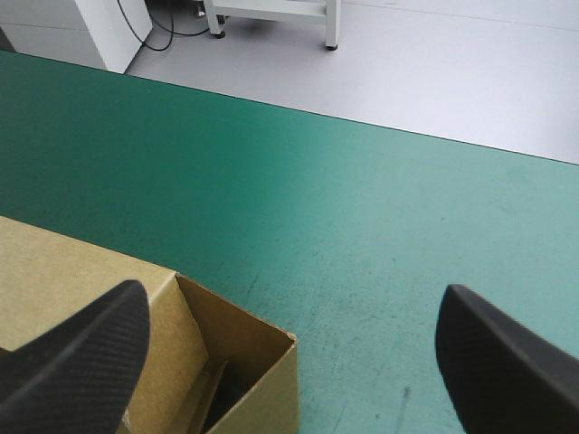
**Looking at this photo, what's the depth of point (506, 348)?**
Depth: 3.5 inches.

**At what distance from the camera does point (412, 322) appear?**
Roughly 19.1 inches from the viewpoint.

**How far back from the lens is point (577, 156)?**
Looks like 59.2 inches.

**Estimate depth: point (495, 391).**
Its depth is about 3.6 inches.

